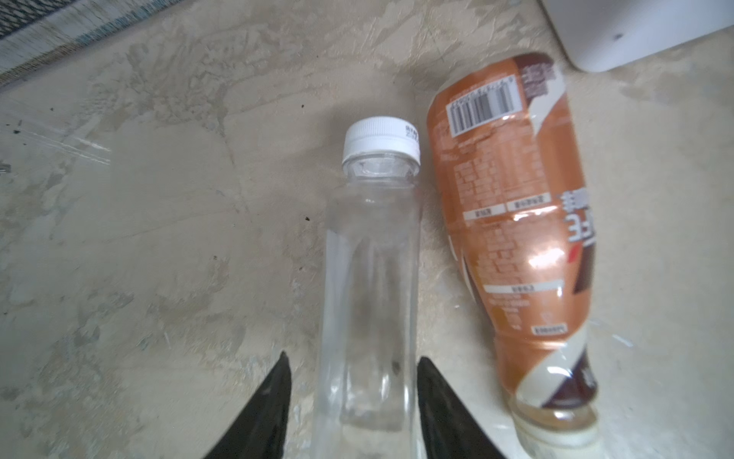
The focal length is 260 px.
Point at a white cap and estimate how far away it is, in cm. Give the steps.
Position in the image: (378, 132)
Endpoints: (345, 139), (417, 140)
Size in pixels = √((417 − 345)² + (140 − 139)²) = 72 px
Actual size ≈ 3.5 cm
Distance from the camera = focal length × actual size / size in pixels = 260 × 3.5 / 72 = 12.6 cm
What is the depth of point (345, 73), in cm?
18.7
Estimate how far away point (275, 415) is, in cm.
7.4
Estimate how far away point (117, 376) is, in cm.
18.5
